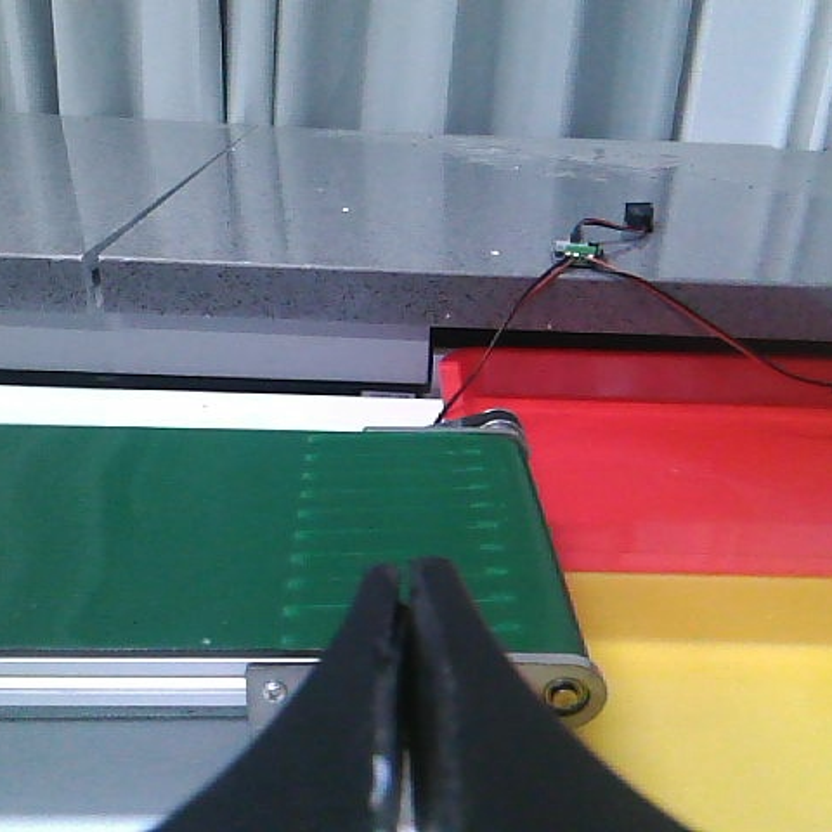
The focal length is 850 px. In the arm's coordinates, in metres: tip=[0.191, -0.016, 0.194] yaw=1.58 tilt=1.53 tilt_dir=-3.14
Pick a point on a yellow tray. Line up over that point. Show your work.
Yellow tray: pixel (793, 695)
Spot straight below the gripper: below the picture
Error right in the picture ~ 0.153 m
Error up in the picture ~ 0.182 m
Picture right, in the arm's axes = (cos(yaw), sin(yaw)) = (cos(1.58), sin(1.58)) = (-0.009, 1.000)
Picture up, in the arm's axes = (-sin(yaw), cos(yaw)) = (-1.000, -0.009)
Move = error right * picture right + error up * picture up = 0.153 * (-0.009, 1.000) + 0.182 * (-1.000, -0.009) = (-0.183, 0.151) m
New position = tip + move = (0.191, -0.016) + (-0.183, 0.151) = (0.008, 0.135) m
Distance to move = sqrt((-0.183)**2 + 0.151**2) = 0.237 m
Lined up already (within 0.02 m)? 0.237 >= 0.02, so no
